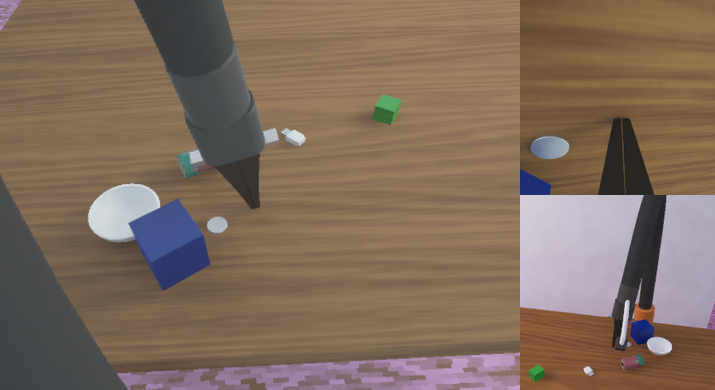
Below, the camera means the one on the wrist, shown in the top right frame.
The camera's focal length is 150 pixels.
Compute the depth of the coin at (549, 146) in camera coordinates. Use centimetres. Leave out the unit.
10.4
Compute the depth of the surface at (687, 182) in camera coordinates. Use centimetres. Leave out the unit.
19.2
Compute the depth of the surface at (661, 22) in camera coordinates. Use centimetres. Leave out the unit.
7.2
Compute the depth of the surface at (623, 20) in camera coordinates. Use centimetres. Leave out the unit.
6.8
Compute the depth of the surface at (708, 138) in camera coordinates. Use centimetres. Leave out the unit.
14.0
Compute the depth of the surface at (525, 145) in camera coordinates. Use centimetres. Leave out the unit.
10.3
